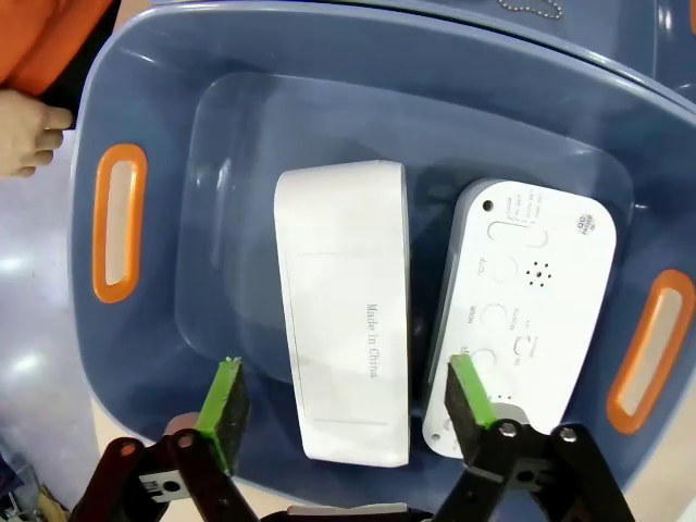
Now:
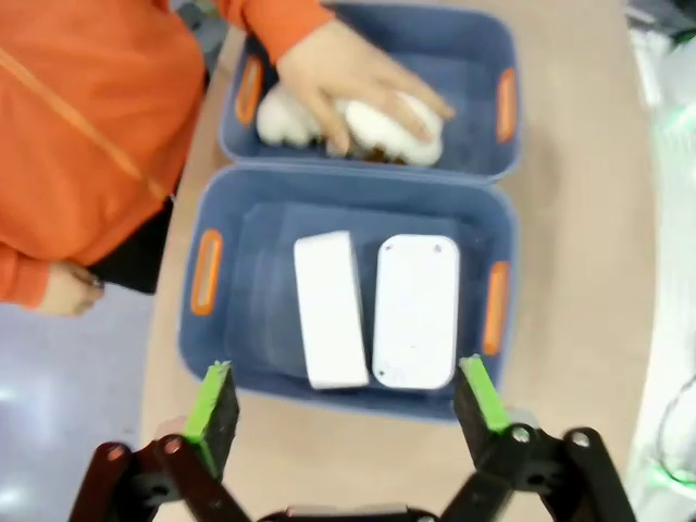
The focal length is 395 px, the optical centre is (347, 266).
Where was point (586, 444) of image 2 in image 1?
on the gripper
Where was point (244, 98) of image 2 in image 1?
out of view
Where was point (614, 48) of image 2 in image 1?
out of view
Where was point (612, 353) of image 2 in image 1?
out of view
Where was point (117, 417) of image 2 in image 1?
hidden
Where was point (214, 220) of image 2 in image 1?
[125, 123]
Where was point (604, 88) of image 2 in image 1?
out of view
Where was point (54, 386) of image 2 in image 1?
[50, 268]
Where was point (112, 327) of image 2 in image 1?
hidden
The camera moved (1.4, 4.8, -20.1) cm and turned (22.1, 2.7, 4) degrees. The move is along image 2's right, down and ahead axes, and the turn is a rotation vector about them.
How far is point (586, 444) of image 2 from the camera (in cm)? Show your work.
Match in image 1: it moves with the camera, so can't triangulate
Depth ≈ 8.6 cm
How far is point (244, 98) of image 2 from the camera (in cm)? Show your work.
Match in image 1: out of view, so can't triangulate
Depth ≈ 38.2 cm
